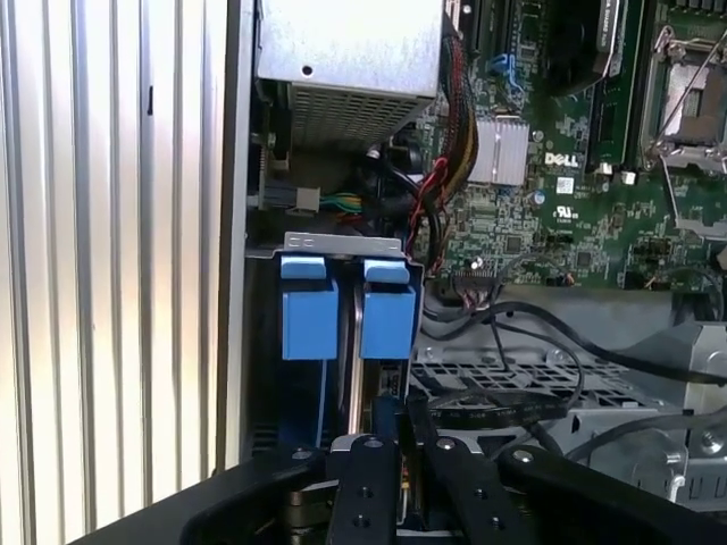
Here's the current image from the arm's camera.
Of the spot at pixel (106,108) and the spot at pixel (340,421), nearest the camera position is the spot at pixel (340,421).
Between the spot at pixel (210,295) and the disk at (360,328), the object deeper in the scene is the spot at pixel (210,295).
From the lens, the spot at pixel (68,141) is about 28 centimeters away.
The picture puts the spot at pixel (126,40) at a depth of 28 centimeters.
The estimated depth of the spot at pixel (514,414) from the camera is 25 centimeters.
